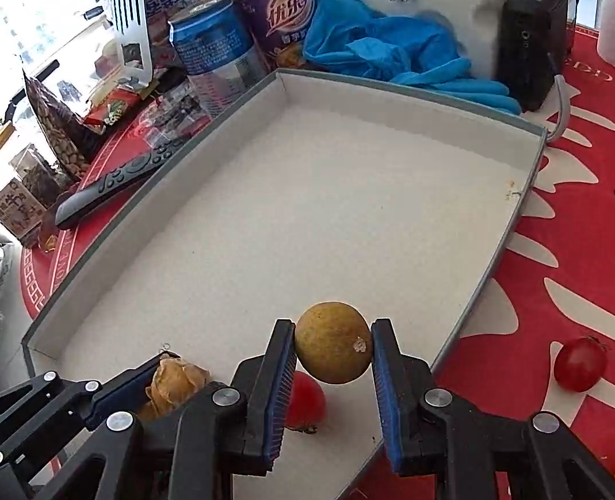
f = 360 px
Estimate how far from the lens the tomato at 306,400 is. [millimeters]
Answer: 127
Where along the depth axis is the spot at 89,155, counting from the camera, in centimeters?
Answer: 39.8
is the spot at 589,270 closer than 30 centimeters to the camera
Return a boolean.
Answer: true
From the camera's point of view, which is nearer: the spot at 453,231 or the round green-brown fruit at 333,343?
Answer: round green-brown fruit at 333,343
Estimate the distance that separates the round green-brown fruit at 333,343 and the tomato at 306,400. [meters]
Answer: 0.037
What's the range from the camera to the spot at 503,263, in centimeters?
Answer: 15.7
